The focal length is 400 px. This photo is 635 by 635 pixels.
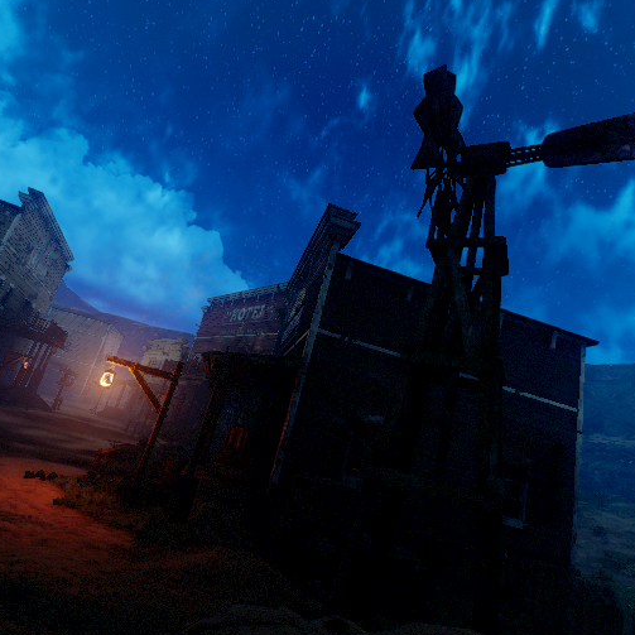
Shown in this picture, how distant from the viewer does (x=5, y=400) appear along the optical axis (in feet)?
80.8

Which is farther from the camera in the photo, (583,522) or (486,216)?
(583,522)

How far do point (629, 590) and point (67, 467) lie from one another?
20.9 metres

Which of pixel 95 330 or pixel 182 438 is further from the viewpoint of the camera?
pixel 95 330

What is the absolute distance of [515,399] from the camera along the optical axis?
1114 cm

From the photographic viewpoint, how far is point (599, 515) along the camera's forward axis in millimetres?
30987

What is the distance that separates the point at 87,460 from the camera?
13490 mm

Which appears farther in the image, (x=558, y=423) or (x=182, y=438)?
(x=182, y=438)

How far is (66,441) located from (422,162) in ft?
57.3

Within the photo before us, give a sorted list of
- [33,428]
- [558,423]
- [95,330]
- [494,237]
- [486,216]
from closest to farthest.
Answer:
1. [494,237]
2. [486,216]
3. [558,423]
4. [33,428]
5. [95,330]

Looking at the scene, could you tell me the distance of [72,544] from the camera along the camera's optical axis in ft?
20.0

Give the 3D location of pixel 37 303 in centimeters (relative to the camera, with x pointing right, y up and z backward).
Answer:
(-2292, 115, -3268)

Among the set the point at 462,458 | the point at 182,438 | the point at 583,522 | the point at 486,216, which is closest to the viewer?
the point at 486,216

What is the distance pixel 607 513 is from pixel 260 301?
3198 centimetres

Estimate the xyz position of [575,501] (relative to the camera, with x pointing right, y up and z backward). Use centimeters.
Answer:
(679, -485, -1077)

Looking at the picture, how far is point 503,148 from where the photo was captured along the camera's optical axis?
20.3 feet

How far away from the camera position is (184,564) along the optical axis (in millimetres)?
5951

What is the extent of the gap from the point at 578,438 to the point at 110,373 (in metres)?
12.3

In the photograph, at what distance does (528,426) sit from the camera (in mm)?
11025

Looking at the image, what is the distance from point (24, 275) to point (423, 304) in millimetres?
29086

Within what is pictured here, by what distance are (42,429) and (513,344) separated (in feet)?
64.1

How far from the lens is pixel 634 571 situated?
2088cm

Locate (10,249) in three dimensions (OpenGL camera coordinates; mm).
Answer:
(-18855, 4201, -24521)
